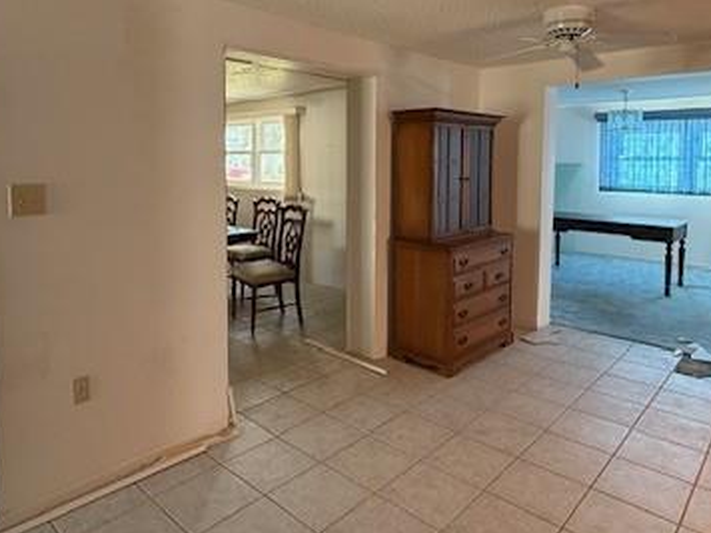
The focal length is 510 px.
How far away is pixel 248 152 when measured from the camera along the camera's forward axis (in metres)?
6.42

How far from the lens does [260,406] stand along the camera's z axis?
3130mm

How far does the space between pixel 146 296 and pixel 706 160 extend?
23.3 feet

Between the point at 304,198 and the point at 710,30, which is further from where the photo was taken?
the point at 304,198

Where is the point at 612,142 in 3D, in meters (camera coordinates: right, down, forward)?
(3.82, -1.88, 7.38)

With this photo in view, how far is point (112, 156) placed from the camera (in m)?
2.16

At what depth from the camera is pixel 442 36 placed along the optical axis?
10.2 feet

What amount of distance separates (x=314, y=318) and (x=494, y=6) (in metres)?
3.05

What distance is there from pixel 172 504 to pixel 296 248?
8.10 ft

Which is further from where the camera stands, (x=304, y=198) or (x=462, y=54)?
(x=304, y=198)

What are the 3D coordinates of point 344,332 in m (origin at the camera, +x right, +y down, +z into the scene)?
(-0.09, 0.49, 4.29)

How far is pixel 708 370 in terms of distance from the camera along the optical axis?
3584 mm

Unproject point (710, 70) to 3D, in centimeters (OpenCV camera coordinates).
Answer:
(238, -132, 325)

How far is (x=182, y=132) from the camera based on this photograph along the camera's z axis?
2367 millimetres

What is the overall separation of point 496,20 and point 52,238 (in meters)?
2.48

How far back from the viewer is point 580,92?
19.4 feet

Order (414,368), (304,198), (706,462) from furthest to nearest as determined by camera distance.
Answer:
1. (304,198)
2. (414,368)
3. (706,462)

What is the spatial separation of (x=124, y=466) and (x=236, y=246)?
8.26 feet

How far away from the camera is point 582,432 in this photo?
9.29ft

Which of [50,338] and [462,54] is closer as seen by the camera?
[50,338]

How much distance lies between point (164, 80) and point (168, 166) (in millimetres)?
396

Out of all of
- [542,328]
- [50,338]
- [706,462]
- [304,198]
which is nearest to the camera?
[50,338]

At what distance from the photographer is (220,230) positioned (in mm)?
2645
